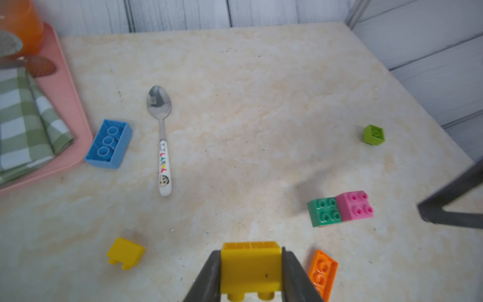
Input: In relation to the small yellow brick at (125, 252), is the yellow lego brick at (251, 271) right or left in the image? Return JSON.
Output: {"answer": "right"}
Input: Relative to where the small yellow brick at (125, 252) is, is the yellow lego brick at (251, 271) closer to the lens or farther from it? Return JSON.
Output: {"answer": "closer"}
